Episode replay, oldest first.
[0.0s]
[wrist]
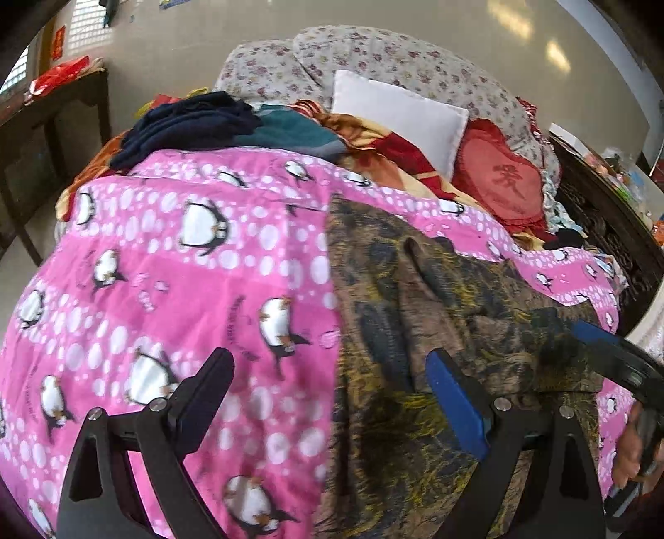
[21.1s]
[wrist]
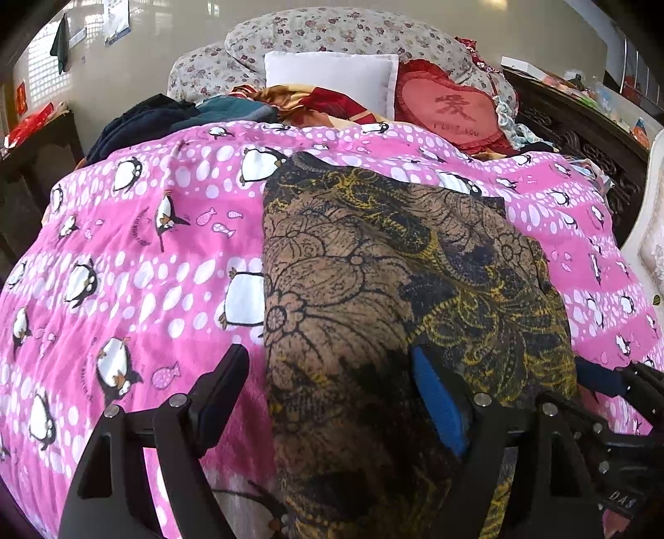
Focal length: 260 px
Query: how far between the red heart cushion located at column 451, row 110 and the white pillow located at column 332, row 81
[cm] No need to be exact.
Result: 35
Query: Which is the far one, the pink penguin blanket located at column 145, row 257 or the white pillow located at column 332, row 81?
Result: white pillow
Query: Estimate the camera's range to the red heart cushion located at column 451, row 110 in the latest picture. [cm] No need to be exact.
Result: 56
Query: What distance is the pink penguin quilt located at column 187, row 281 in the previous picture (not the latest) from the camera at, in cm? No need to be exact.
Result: 19
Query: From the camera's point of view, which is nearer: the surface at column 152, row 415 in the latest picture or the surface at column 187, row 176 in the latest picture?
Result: surface at column 152, row 415 in the latest picture
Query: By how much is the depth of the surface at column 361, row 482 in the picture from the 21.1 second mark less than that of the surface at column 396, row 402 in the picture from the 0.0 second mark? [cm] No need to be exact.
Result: 9
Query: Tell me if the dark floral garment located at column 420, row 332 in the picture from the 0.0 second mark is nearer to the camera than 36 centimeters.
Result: yes
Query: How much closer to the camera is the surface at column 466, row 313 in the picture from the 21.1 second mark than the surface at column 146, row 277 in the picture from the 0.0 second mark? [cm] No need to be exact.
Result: 6
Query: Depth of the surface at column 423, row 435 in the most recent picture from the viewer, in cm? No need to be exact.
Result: 9
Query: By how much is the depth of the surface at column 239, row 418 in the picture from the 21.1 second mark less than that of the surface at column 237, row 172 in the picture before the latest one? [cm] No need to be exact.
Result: 20
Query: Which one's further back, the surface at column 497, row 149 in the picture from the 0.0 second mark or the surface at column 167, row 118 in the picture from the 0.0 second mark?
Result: surface at column 497, row 149 in the picture from the 0.0 second mark
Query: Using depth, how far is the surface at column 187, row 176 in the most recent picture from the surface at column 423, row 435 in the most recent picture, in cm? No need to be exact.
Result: 27
